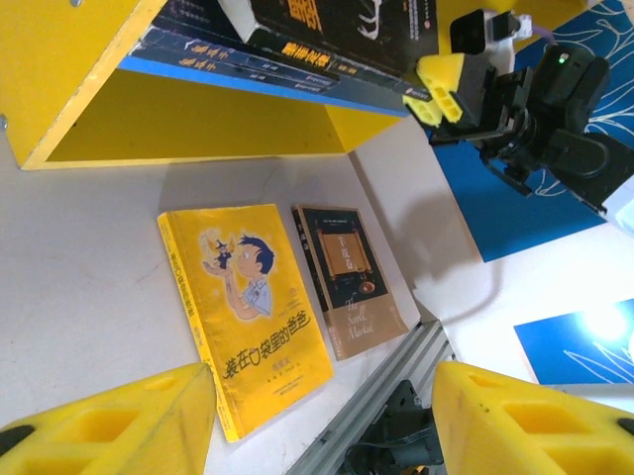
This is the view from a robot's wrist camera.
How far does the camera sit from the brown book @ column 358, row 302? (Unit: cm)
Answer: The camera is 53.8 cm from the brown book @ column 358, row 302.
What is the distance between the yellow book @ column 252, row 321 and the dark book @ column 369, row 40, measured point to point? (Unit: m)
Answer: Roughly 0.267 m.
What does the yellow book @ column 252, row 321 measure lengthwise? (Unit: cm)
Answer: Somewhere around 20.6 cm.
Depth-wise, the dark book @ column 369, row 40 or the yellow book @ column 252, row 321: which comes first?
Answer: Should be the dark book.
